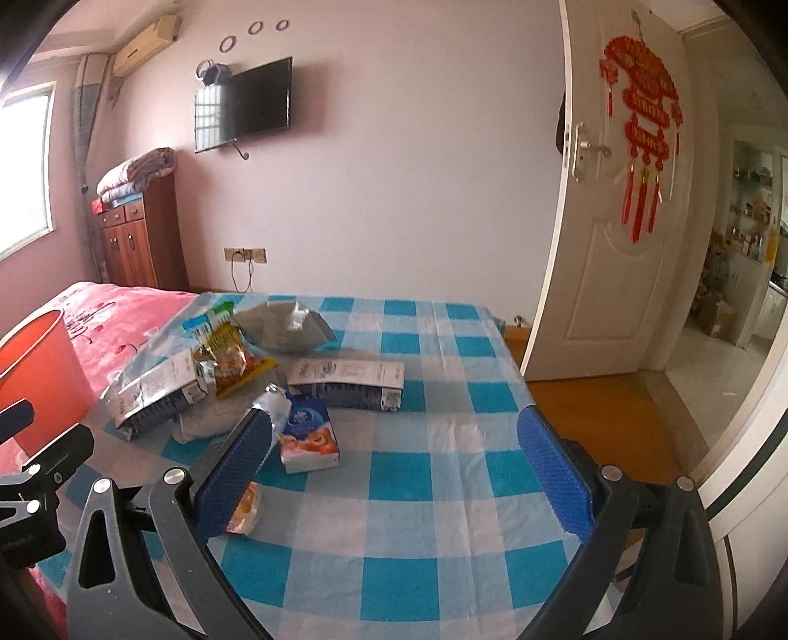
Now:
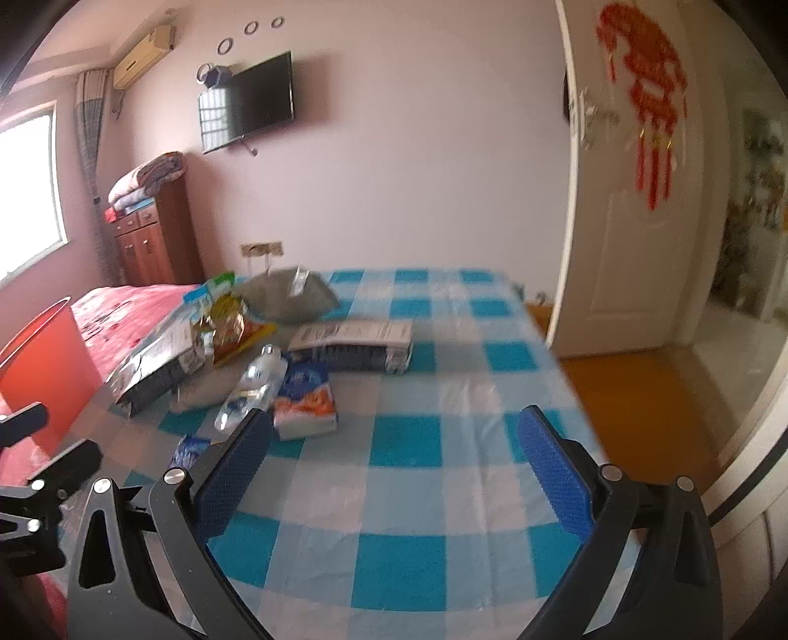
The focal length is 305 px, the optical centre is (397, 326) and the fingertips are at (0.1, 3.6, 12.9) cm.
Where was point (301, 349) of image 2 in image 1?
[300, 385]
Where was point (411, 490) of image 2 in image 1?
[406, 519]
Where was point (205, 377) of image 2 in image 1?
[207, 408]
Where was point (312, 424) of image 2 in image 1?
[317, 461]
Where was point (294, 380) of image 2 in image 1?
[297, 419]
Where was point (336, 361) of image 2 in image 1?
[334, 398]
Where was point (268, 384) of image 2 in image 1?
[274, 424]
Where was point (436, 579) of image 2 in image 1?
[431, 595]
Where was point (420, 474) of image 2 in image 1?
[413, 506]
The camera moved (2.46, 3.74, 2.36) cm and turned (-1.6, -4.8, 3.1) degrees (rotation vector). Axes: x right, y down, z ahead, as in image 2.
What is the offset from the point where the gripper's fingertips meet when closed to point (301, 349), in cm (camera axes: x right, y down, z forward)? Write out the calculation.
Same point in image 1: (300, 385)
Lens distortion: small
Corrected for the turn = (300, 385) rotated by (1.6, 4.8, -3.1) degrees = (331, 379)
Shift in x = 331 − 301 = 30 px
Pixels from centre = 331 − 397 = -66 px
Depth = (focal length × move right − pixels from centre × move ahead) ÷ shift = (305 × 2.46 − (-66) × 2.36) ÷ 30 = (750.3 − (-155.76)) ÷ 30 = 906.06 ÷ 30 = 30.2 cm
Right of the camera ≈ -9.9 cm
Down from the camera ≈ 2.4 cm
From the fingertips = (right, down, depth) − fingertips = (-9.9, 2.4, 30.2) − (0.1, 3.6, 12.9) = (-10.0, -1.2, 17.3) cm
Would the fingertips close on that exact spot? no
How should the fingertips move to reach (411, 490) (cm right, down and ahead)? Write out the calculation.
Same point in image 1: (406, 519)
Lens distortion: too large to triangulate
Estimated depth ≈ 19.7 cm
Right of the camera ≈ 1.0 cm
Down from the camera ≈ 11.8 cm
From the fingertips = (right, down, depth) − fingertips = (1.0, 11.8, 19.7) − (0.1, 3.6, 12.9) = (0.9, 8.2, 6.8) cm
Would the fingertips close on that exact spot? no
